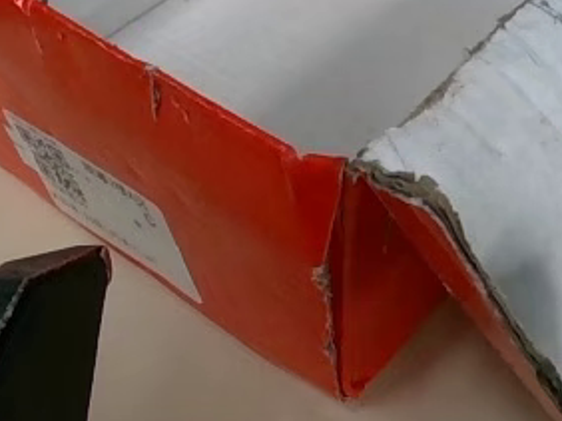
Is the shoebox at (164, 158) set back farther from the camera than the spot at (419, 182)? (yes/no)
yes
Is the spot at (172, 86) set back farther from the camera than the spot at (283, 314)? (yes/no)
no
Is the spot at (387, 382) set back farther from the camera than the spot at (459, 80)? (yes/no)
yes
